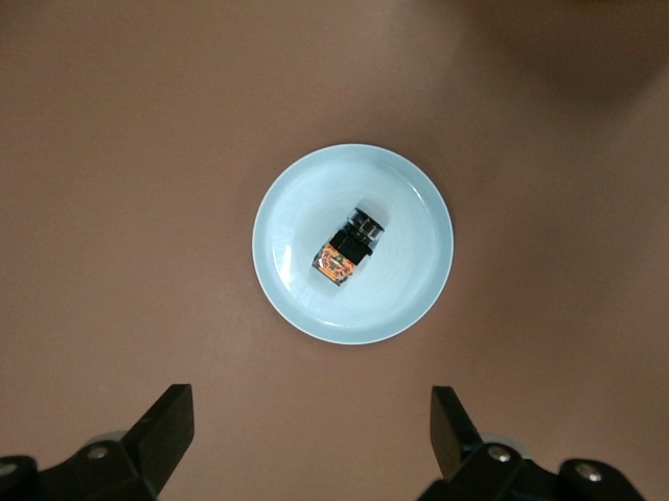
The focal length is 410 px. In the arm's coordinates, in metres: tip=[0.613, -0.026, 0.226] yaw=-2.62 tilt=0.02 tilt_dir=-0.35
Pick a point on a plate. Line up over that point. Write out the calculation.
Plate: pixel (398, 282)
Going straight down, the gripper lands at: (330, 301)
Error right in the image ~ 0.067 m
Error up in the image ~ 0.018 m
Image right, in the arm's axes = (cos(yaw), sin(yaw)) = (cos(-2.62), sin(-2.62)) = (-0.867, -0.498)
Image up, in the arm's axes = (-sin(yaw), cos(yaw)) = (0.498, -0.867)
Move = error right * image right + error up * image up = 0.067 * (-0.867, -0.498) + 0.018 * (0.498, -0.867) = (-0.049, -0.049) m
New position = tip + move = (0.613, -0.026) + (-0.049, -0.049) = (0.564, -0.075) m
Distance to move = sqrt((-0.049)**2 + (-0.049)**2) = 0.069 m
Already lined up (within 0.02 m)? 0.069 >= 0.02, so no
